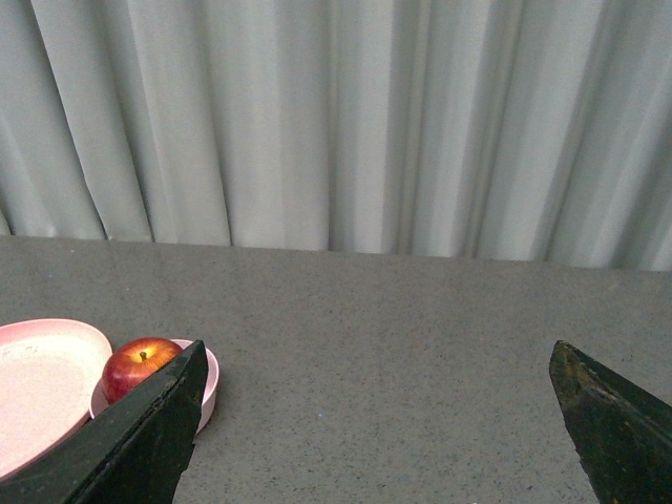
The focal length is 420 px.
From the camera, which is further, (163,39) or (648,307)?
(648,307)

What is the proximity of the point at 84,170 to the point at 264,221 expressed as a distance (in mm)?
299

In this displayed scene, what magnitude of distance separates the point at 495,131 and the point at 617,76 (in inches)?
7.11

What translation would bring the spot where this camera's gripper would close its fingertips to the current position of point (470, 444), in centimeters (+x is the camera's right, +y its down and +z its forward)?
(12.4, 16.2, 30.7)

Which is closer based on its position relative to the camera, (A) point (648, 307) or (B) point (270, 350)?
(B) point (270, 350)

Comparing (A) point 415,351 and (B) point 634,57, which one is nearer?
(A) point 415,351

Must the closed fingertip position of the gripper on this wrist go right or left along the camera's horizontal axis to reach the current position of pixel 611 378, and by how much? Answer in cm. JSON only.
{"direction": "right", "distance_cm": 4.7}

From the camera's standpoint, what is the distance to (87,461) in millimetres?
63

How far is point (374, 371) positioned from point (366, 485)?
14.0 cm

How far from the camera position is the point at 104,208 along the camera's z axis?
72.0 cm

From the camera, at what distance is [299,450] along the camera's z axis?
1.313ft

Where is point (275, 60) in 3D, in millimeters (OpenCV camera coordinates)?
(-85, -276, 583)

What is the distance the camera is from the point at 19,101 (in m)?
0.624

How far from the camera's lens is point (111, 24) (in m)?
0.592

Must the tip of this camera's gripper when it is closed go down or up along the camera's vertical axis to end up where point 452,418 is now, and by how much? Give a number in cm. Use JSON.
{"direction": "down", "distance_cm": 14.6}

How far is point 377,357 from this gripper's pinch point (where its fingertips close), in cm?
42.5

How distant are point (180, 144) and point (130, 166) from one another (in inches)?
4.43

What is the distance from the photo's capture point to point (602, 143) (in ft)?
2.135

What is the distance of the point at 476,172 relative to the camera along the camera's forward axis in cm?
68.3

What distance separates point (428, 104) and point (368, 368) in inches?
16.16

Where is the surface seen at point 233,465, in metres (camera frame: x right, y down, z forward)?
(-0.096, 0.194, 0.387)

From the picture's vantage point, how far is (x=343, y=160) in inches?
26.89

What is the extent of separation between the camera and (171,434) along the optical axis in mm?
82

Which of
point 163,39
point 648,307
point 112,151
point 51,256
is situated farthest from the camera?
point 51,256

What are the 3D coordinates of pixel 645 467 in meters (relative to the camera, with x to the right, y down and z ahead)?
(0.054, 0.037, 0.073)

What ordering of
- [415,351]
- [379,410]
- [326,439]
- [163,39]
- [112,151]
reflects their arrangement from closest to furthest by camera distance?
[326,439], [379,410], [415,351], [163,39], [112,151]

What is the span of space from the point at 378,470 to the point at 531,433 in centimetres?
16.4
